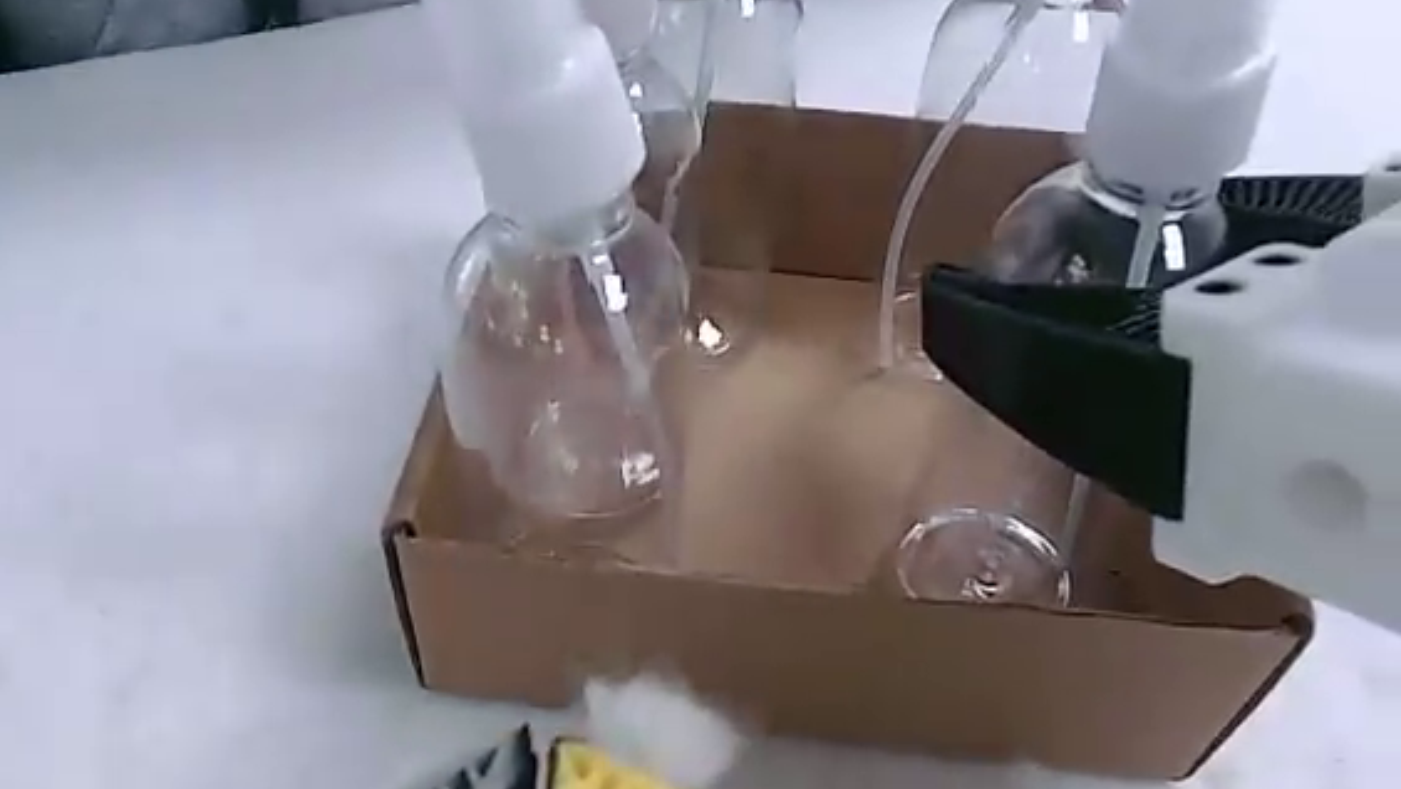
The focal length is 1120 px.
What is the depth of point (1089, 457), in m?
0.160
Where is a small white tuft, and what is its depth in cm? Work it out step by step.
Position in the image: (653, 723)
Opposite edges: (587, 687), (732, 762)
Apparent size = √((732 - 587)² + (762 - 687)²) = 163 px
True size ≈ 3.2 cm
Depth = focal length × true size / apparent size = 1120 × 3.2 / 163 = 22.0 cm
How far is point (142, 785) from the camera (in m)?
0.216
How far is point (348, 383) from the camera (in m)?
0.294
